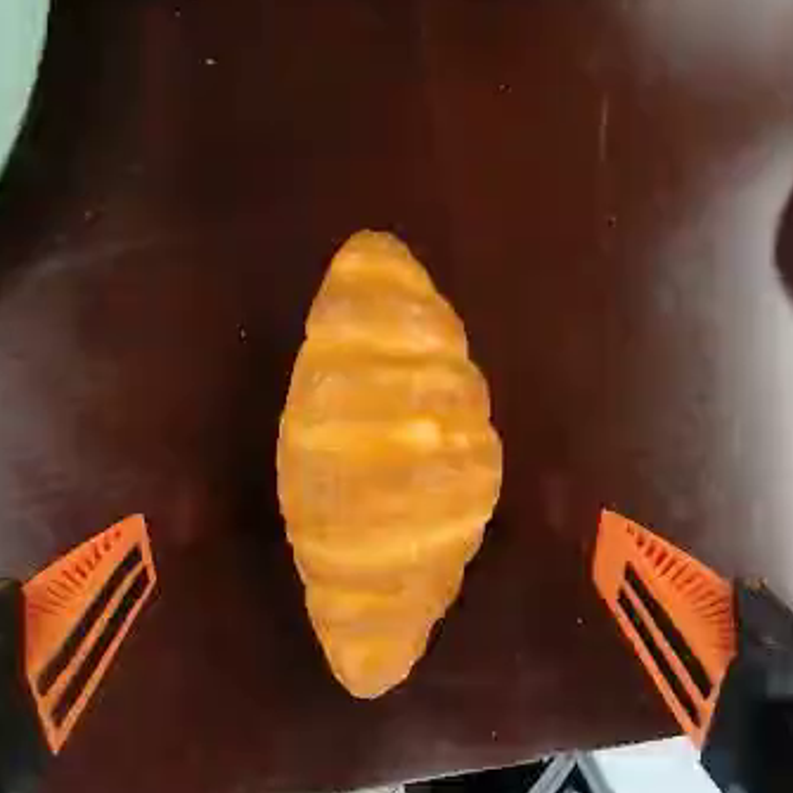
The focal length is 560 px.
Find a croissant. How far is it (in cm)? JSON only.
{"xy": [389, 450], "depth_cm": 15.0}
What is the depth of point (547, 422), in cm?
19.4
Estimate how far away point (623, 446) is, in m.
0.195
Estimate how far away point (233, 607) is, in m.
0.199
